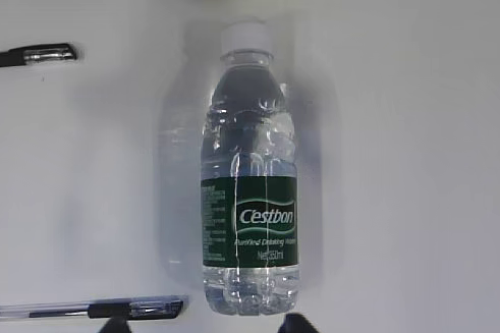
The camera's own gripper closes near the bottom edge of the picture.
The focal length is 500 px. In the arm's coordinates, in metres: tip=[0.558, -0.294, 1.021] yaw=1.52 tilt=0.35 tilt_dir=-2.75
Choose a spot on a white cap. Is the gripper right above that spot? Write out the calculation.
White cap: pixel (242, 36)
Going straight down, the gripper lands at: (240, 237)
Error right in the image ≈ -0.001 m
Error up in the image ≈ 0.119 m
Image right, in the arm's axes = (cos(yaw), sin(yaw)) = (cos(1.52), sin(1.52)) = (0.051, 0.999)
Image up, in the arm's axes = (-sin(yaw), cos(yaw)) = (-0.999, 0.051)
Move = error right * image right + error up * image up = -0.001 * (0.051, 0.999) + 0.119 * (-0.999, 0.051) = (-0.119, 0.005) m
Goal = tip + move = (0.558, -0.294) + (-0.119, 0.005) = (0.439, -0.289) m
Length of the move = sqrt((-0.119)^2 + 0.005^2) = 0.119 m
Lined up (within 0.02 m)? 0.119 >= 0.02, so no
